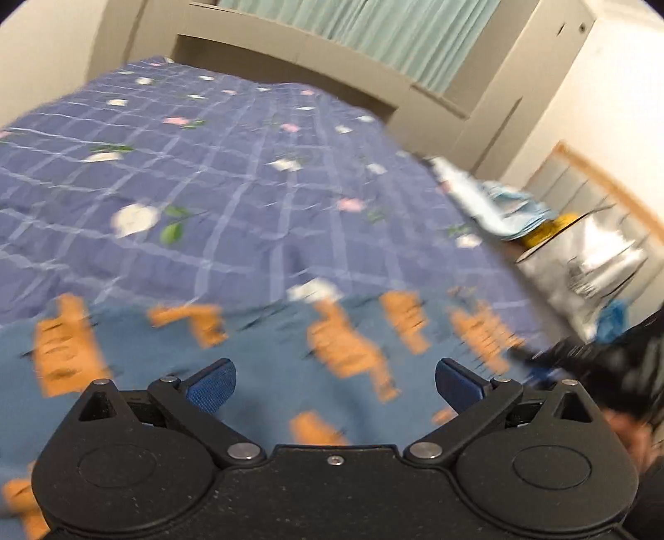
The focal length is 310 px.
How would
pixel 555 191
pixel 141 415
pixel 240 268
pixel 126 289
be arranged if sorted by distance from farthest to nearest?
pixel 555 191, pixel 240 268, pixel 126 289, pixel 141 415

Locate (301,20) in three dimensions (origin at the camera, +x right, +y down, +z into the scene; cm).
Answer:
(-23.9, -175.7, 149.8)

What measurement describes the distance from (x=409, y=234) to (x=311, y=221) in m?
0.166

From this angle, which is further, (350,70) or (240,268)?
(350,70)

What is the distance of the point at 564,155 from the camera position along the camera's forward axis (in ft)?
4.382

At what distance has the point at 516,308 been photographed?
0.429m

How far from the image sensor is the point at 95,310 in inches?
6.55

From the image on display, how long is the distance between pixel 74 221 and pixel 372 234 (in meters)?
0.339

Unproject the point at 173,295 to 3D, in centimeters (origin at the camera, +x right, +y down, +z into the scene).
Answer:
(-12.5, 0.7, 21.6)

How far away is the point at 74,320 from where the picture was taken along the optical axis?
0.477 ft

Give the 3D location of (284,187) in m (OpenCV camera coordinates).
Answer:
(-0.073, -0.137, 0.417)

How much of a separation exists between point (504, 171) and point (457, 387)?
245.2 centimetres

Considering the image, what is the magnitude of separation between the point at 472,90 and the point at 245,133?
194.0 cm

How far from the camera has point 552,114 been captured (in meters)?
1.617

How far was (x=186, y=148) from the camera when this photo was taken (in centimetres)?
38.8

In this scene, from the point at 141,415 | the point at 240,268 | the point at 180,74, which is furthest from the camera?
the point at 180,74

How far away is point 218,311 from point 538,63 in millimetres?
2468

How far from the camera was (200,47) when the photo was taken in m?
1.270

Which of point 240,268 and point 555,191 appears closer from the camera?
point 240,268

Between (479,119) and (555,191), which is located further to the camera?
(479,119)

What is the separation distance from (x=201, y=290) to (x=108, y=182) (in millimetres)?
187

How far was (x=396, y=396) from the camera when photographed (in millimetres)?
220

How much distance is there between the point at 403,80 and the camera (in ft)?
4.970
